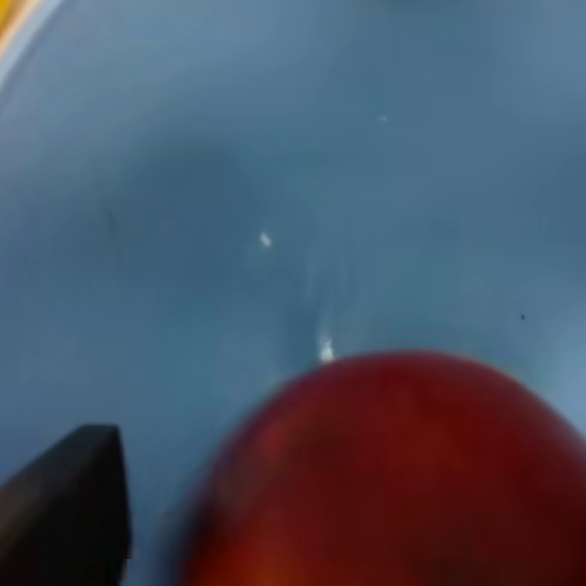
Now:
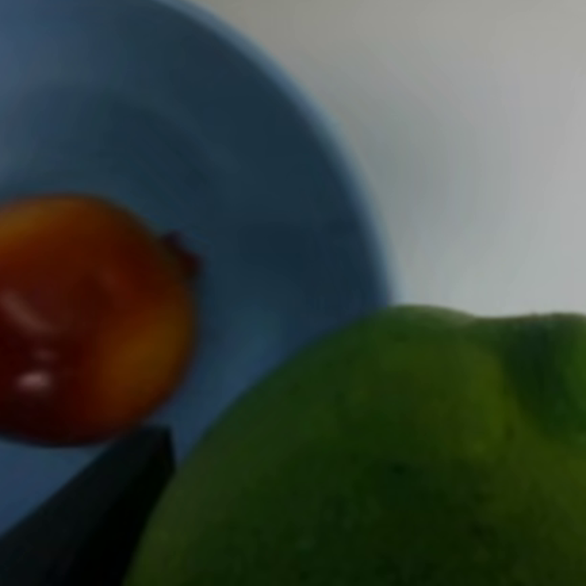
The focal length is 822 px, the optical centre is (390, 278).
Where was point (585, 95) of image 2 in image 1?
out of view
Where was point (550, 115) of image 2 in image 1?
out of view
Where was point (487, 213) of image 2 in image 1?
out of view
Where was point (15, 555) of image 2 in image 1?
on the gripper
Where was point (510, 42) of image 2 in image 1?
out of view
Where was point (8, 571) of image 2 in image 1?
on the gripper
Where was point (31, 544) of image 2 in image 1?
on the gripper
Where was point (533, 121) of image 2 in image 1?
out of view
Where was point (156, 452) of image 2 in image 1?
on the gripper
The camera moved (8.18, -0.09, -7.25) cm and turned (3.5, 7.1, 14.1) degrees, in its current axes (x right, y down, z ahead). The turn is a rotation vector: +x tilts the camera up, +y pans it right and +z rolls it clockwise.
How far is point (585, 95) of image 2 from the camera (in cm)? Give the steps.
Match in image 1: out of view, so can't triangulate
Estimated depth: about 28.7 cm
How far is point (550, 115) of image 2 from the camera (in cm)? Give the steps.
Match in image 1: out of view, so can't triangulate
Estimated depth: about 28.7 cm
